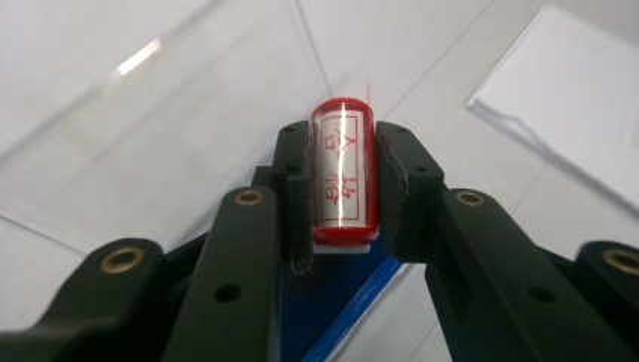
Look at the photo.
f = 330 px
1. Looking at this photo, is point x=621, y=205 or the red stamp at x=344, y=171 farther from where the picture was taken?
point x=621, y=205
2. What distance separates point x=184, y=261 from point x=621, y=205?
22.6 cm
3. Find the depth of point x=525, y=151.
19.5 cm
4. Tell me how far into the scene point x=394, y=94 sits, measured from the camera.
21.1 cm
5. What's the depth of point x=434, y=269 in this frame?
8.4 cm
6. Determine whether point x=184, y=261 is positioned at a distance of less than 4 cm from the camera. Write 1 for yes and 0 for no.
0
